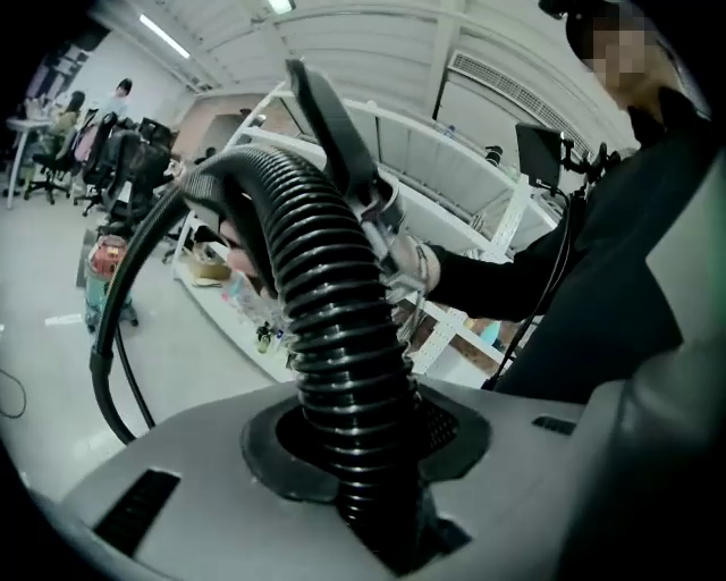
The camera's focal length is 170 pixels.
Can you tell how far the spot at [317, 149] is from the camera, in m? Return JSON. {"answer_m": 0.821}
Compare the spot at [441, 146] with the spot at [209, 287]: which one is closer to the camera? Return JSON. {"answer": "spot at [441, 146]"}
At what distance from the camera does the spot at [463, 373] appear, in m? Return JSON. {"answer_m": 0.836}
